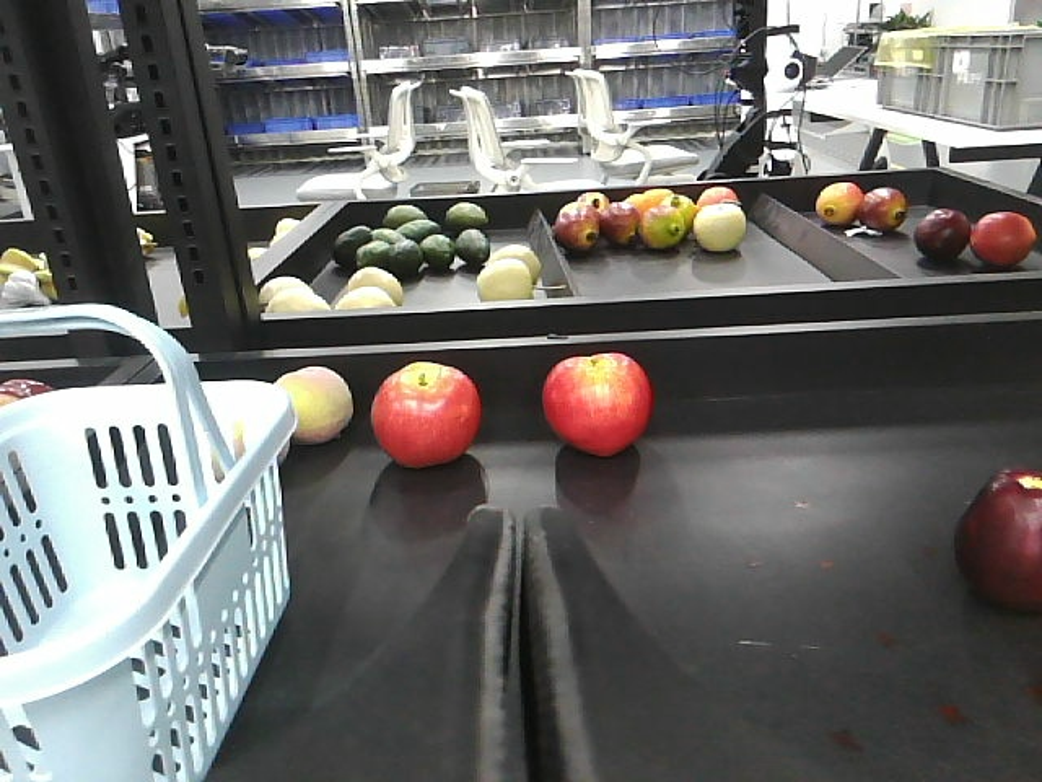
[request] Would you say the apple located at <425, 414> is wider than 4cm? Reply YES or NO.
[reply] YES
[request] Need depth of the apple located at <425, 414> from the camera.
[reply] The camera's distance to the apple located at <425, 414> comes out to 68.6cm.
